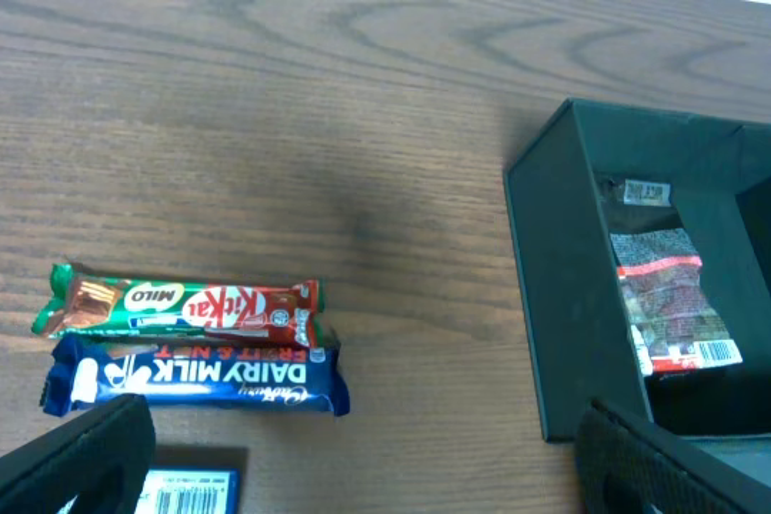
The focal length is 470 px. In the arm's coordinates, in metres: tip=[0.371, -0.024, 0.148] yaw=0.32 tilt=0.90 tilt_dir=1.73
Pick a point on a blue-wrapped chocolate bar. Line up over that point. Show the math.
Blue-wrapped chocolate bar: pixel (279, 379)
Going straight down, the gripper lands at: (297, 449)
Error right in the image ≈ -0.013 m
Error up in the image ≈ 0.032 m
Image right, in the arm's axes = (cos(yaw), sin(yaw)) = (cos(0.32), sin(0.32)) = (0.949, 0.315)
Image up, in the arm's axes = (-sin(yaw), cos(yaw)) = (-0.315, 0.949)
Move = error right · image right + error up · image up = -0.013 · (0.949, 0.315) + 0.032 · (-0.315, 0.949) = (-0.022, 0.026) m
Goal = tip + move = (0.371, -0.024) + (-0.022, 0.026) = (0.349, 0.002) m
Distance to move = √((-0.022)² + 0.026²) = 0.034 m
Lined up before moving (within 0.02 m)? 0.034 ≥ 0.02, so no
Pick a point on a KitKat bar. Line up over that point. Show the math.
KitKat bar: pixel (102, 306)
Going straight down, the gripper lands at: (297, 449)
Error right in the image ≈ -0.101 m
Error up in the image ≈ 0.062 m
Image right, in the arm's axes = (cos(yaw), sin(yaw)) = (cos(0.32), sin(0.32)) = (0.949, 0.315)
Image up, in the arm's axes = (-sin(yaw), cos(yaw)) = (-0.315, 0.949)
Move = error right · image right + error up · image up = -0.101 · (0.949, 0.315) + 0.062 · (-0.315, 0.949) = (-0.115, 0.027) m
Goal = tip + move = (0.371, -0.024) + (-0.115, 0.027) = (0.256, 0.003) m
Distance to move = √((-0.115)² + 0.027²) = 0.118 m
Lined up before moving (within 0.02 m)? 0.118 ≥ 0.02, so no
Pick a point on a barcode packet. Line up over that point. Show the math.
Barcode packet: pixel (681, 340)
Going straight down, the gripper lands at: (297, 449)
Error right in the image ≈ 0.217 m
Error up in the image ≈ 0.060 m
Image right, in the arm's axes = (cos(yaw), sin(yaw)) = (cos(0.32), sin(0.32)) = (0.949, 0.315)
Image up, in the arm's axes = (-sin(yaw), cos(yaw)) = (-0.315, 0.949)
Move = error right · image right + error up · image up = 0.217 · (0.949, 0.315) + 0.060 · (-0.315, 0.949) = (0.187, 0.125) m
Goal = tip + move = (0.371, -0.024) + (0.187, 0.125) = (0.558, 0.101) m
Distance to move = √(0.187² + 0.125²) = 0.225 m
Lined up before moving (within 0.02 m)? 0.225 ≥ 0.02, so no
